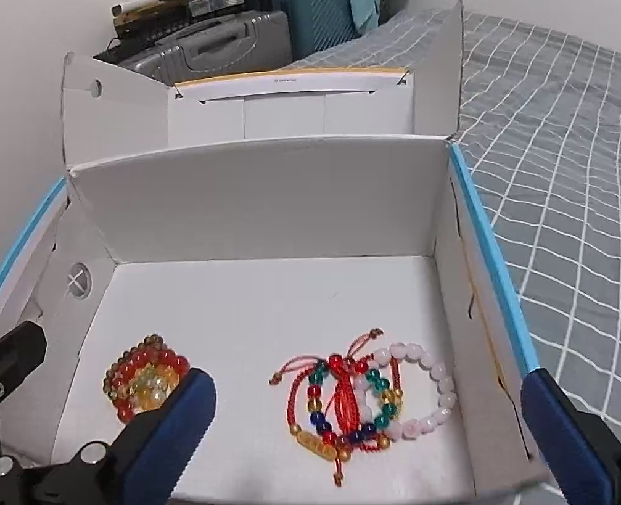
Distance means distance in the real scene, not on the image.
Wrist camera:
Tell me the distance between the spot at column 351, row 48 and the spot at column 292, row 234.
About 0.749m

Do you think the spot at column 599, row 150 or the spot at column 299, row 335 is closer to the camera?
The spot at column 299, row 335

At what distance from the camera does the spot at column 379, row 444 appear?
About 0.222m

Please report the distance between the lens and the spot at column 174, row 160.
About 0.290m

